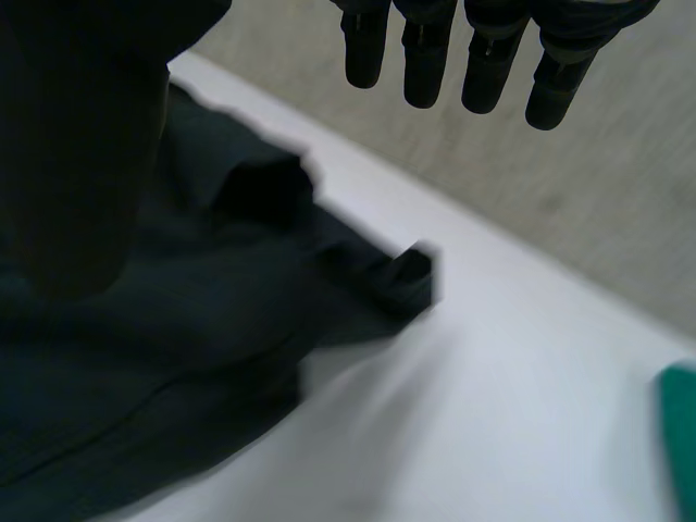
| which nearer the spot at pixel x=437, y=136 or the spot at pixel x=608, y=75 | the spot at pixel x=608, y=75 |
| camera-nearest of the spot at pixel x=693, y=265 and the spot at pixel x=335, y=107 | the spot at pixel x=693, y=265 |
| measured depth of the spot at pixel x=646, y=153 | 517 millimetres |
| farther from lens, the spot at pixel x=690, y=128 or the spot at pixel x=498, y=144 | the spot at pixel x=498, y=144 |
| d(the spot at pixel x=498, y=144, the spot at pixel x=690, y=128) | 213 millimetres |
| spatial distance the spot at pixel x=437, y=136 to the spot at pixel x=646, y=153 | 265 millimetres |
